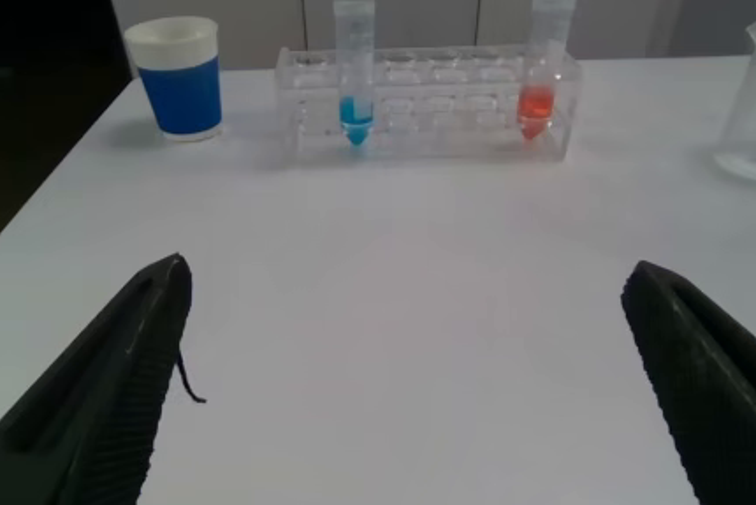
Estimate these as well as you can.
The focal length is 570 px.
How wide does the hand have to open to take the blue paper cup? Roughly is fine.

6 cm

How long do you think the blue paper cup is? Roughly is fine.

11 cm

